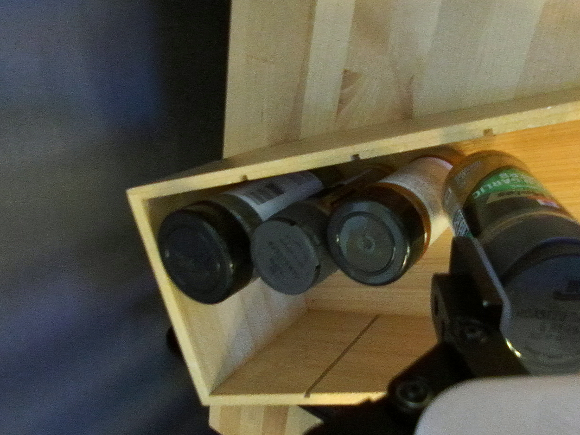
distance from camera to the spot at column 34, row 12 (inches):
16.7
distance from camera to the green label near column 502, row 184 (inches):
7.4
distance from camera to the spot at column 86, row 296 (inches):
21.6
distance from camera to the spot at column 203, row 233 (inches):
10.1
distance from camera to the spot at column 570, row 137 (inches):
9.9
